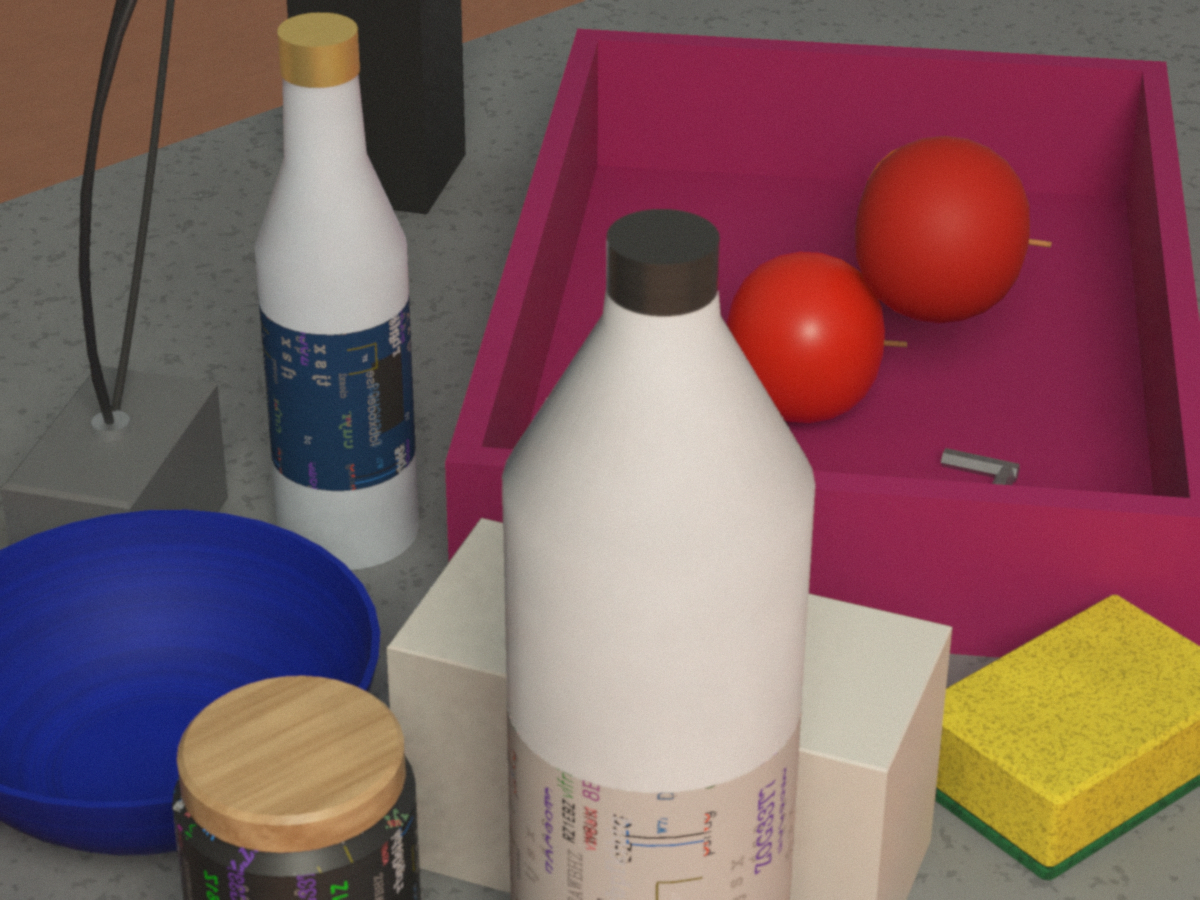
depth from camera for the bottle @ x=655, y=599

703 millimetres.

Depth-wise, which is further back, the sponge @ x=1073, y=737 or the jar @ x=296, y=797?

The sponge.

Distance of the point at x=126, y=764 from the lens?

979 millimetres.

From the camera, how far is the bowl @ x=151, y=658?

1019 millimetres.

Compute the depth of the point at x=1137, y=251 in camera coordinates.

1272 millimetres.

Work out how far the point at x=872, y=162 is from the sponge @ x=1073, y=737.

489 millimetres.

